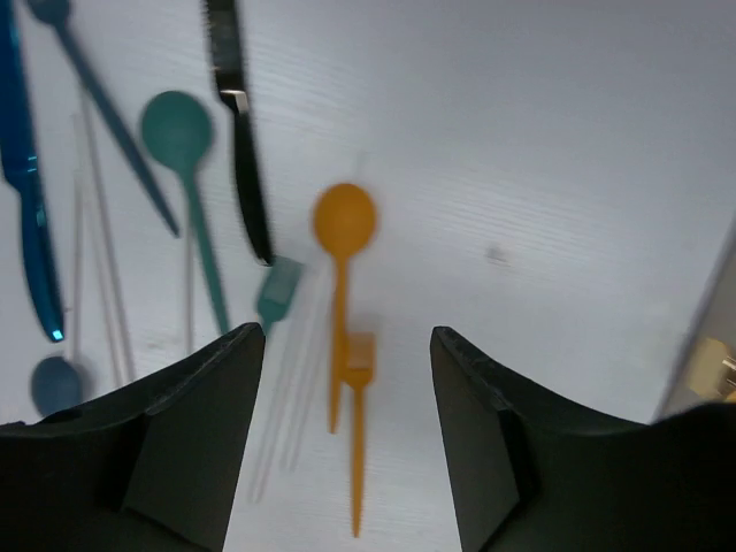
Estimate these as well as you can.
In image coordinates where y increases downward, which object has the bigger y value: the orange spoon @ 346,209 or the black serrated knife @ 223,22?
the orange spoon
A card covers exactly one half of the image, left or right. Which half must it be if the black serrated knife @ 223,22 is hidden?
left
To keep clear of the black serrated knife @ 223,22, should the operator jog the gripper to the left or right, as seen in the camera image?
right
